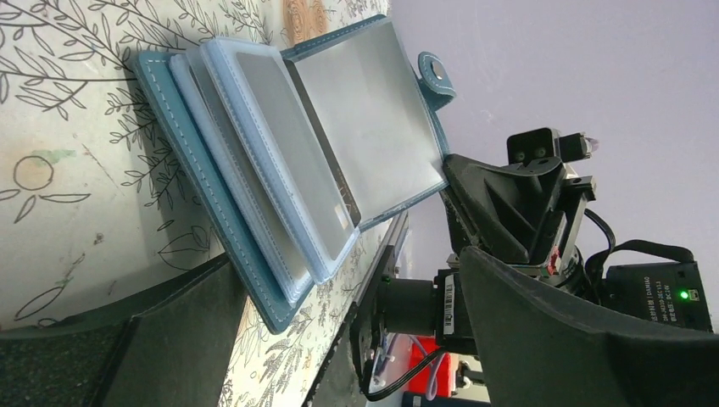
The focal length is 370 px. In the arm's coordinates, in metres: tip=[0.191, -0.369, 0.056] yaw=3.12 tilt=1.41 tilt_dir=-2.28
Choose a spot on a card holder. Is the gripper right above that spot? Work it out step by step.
Card holder: at (286, 259)
Where the gripper would land: (337, 252)
Gap right in the picture ≈ -0.020 m
Gap up in the picture ≈ 0.000 m
Picture right, in the arm's axes = (cos(yaw), sin(yaw)) = (cos(3.12), sin(3.12)) = (-1.000, 0.022)
Picture up, in the arm's axes = (-sin(yaw), cos(yaw)) = (-0.022, -1.000)
Move = gap right × picture right + gap up × picture up = -0.020 × (-1.000, 0.022) + 0.000 × (-0.022, -1.000) = (0.020, 0.000) m
Goal = tip + move = (0.191, -0.369) + (0.020, 0.000) = (0.211, -0.369) m
Length of the move = √(0.020² + 0.000²) = 0.02000 m
Lined up (within 0.02 m)? 0.02000 ≥ 0.02, so no
